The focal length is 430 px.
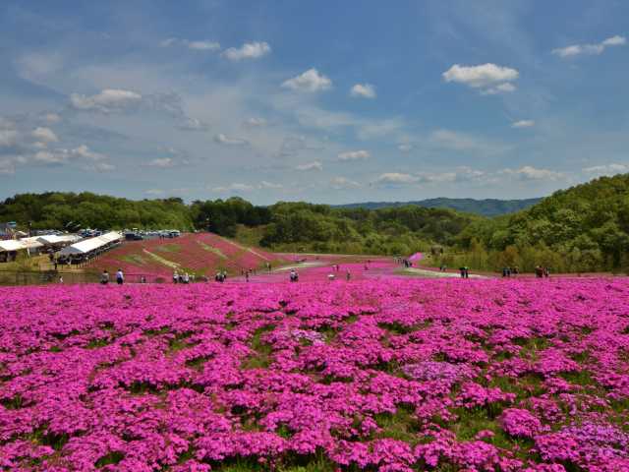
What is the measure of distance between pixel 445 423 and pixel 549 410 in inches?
98.1

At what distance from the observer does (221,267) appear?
64.3m

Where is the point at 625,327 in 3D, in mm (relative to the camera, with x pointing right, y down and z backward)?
(11644, 3440, -16188)

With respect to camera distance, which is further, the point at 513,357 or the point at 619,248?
the point at 619,248

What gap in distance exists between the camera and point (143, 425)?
9.53m

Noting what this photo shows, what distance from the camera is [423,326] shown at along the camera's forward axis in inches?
668

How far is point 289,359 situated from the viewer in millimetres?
13750

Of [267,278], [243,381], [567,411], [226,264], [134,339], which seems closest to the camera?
[567,411]

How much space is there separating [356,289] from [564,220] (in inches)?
2096

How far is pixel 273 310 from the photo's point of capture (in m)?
19.6

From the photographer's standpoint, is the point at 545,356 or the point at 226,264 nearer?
the point at 545,356

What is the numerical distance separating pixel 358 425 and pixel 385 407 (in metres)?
0.92

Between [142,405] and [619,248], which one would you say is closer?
[142,405]

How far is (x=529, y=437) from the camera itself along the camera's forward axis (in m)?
9.23

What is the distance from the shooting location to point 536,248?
190ft

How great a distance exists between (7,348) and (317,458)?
12933 millimetres

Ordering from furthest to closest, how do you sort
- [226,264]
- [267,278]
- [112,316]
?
[226,264]
[267,278]
[112,316]

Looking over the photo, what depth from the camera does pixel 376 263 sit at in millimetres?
78000

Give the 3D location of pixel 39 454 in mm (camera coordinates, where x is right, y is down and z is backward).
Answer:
(-5568, 4433, -8766)

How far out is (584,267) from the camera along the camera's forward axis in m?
50.7

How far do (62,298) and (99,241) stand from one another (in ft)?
126

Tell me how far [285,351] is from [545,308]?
12.0 m

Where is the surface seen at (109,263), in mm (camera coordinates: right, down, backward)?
(-24108, 3180, -50875)
